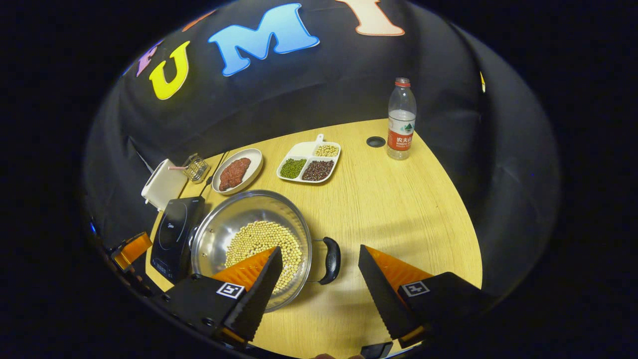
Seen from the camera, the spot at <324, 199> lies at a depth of 34.3 cm.
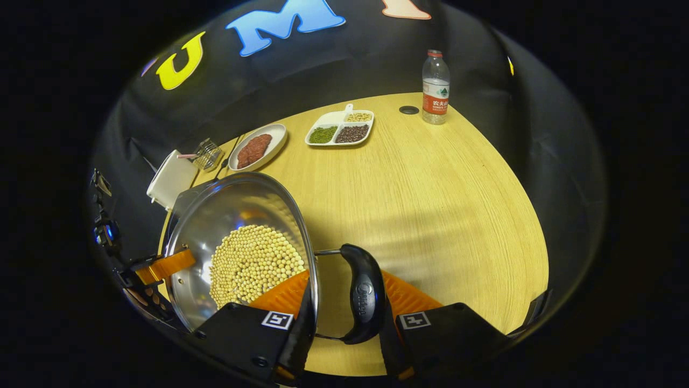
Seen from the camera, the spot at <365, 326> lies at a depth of 7.4 cm.
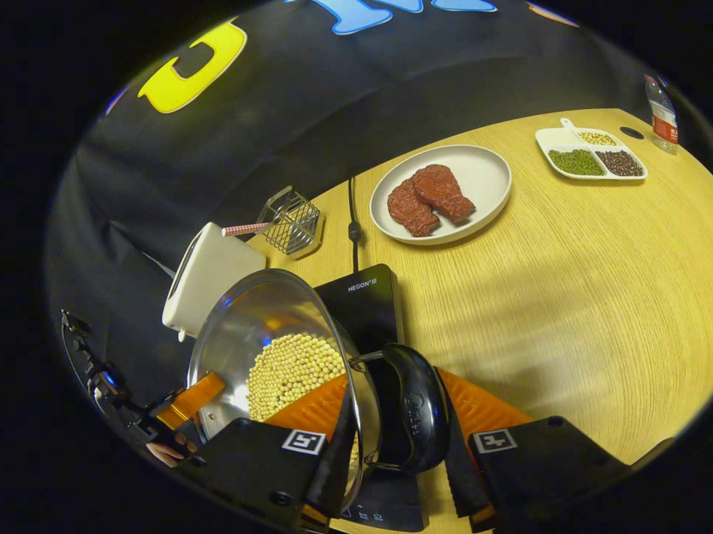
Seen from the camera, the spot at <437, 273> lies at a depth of 25.4 cm.
